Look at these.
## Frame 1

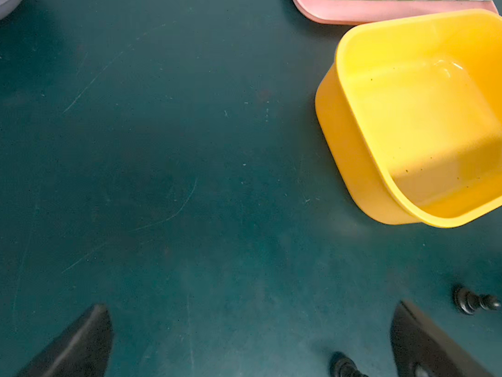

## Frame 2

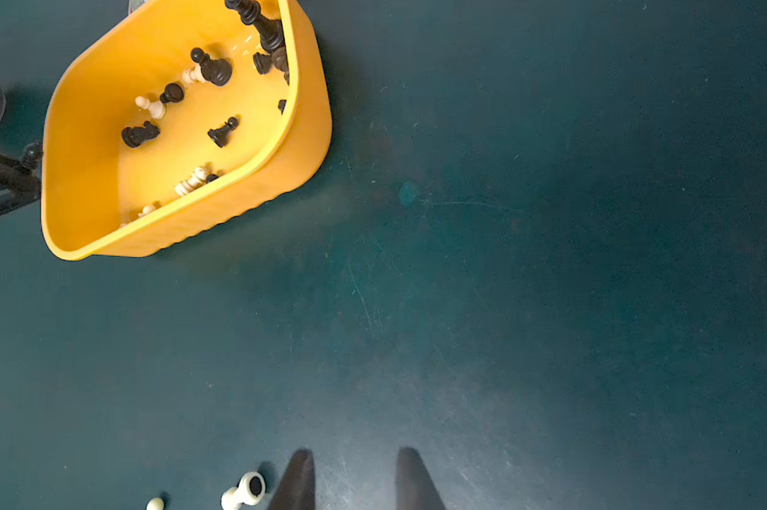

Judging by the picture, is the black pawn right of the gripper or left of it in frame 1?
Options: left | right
right
